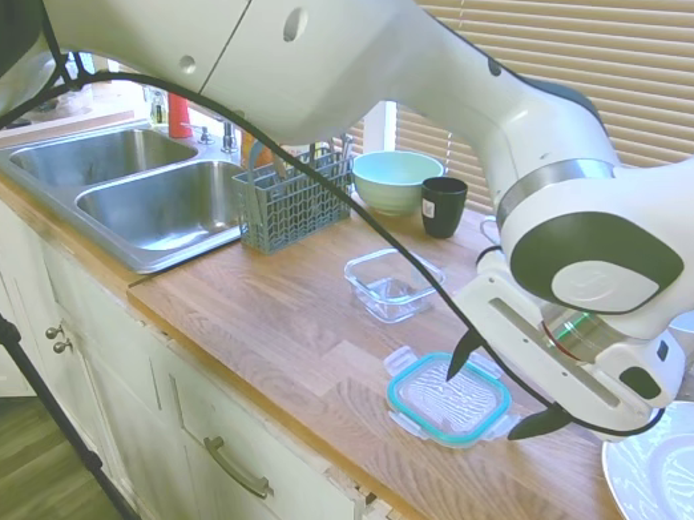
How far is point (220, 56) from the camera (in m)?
0.242
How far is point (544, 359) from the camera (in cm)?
47.5
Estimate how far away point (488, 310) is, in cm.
49.3
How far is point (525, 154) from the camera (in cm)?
36.3
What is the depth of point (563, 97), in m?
0.388
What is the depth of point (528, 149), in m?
0.364
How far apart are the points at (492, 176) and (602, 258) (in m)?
0.108
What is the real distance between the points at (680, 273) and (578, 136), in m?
0.110
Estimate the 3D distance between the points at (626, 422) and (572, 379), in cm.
5.3
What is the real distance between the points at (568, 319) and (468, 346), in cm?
13.8
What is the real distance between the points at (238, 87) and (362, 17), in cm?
6.3
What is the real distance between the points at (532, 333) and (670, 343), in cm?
10.8
